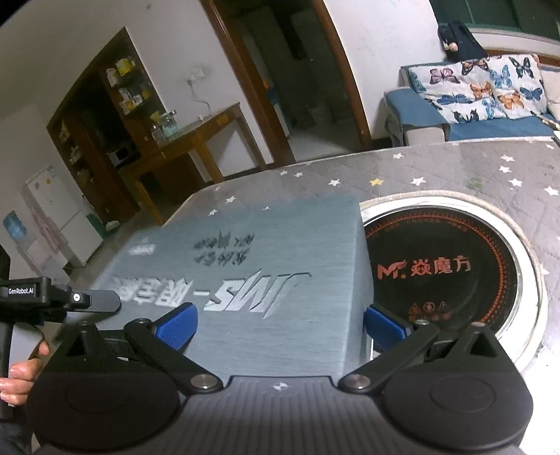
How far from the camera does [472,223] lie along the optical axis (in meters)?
0.28

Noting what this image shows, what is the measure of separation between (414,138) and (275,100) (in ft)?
7.39

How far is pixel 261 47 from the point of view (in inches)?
114.71

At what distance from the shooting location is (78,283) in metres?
2.50

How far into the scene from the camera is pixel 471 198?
0.31 m

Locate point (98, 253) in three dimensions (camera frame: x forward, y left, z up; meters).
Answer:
(2.959, 2.504, -0.213)

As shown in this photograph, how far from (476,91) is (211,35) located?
2.09 meters

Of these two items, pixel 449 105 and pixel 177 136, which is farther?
pixel 177 136

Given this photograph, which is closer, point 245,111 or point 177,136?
point 177,136

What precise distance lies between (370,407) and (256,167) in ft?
8.10

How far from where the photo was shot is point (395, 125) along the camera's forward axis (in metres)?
1.33

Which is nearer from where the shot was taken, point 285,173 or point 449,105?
point 285,173

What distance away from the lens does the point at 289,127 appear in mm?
3305

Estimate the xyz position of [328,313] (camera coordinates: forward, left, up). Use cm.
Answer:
(11.3, -2.2, -3.4)

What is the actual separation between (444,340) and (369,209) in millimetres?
334

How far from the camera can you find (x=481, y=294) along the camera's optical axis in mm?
208

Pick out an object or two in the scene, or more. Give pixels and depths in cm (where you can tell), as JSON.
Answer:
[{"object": "round black induction cooker", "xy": [445, 273], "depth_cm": 24.9}, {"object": "wooden table", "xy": [196, 130], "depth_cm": 144.1}, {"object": "box", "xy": [263, 263]}]

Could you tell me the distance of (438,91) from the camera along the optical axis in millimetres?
1285
